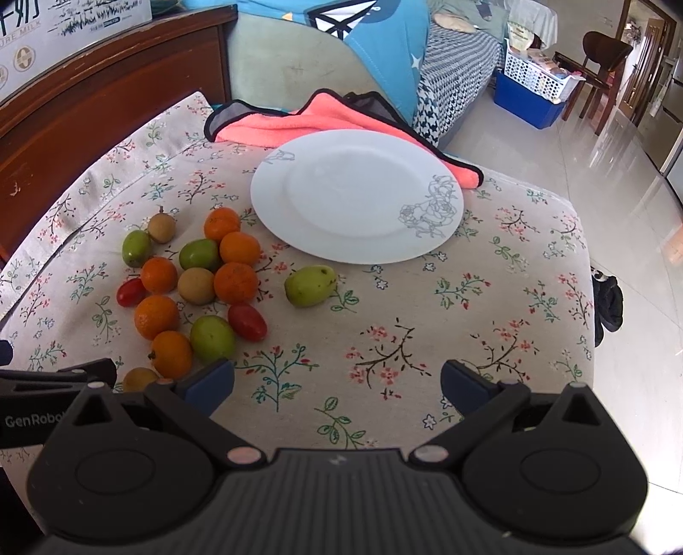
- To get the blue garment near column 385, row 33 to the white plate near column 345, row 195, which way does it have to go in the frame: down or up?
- down
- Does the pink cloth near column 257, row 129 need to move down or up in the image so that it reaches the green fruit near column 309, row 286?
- down
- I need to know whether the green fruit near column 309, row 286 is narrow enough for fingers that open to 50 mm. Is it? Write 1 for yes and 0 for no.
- 1
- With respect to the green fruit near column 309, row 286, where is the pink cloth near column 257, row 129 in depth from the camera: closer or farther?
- farther
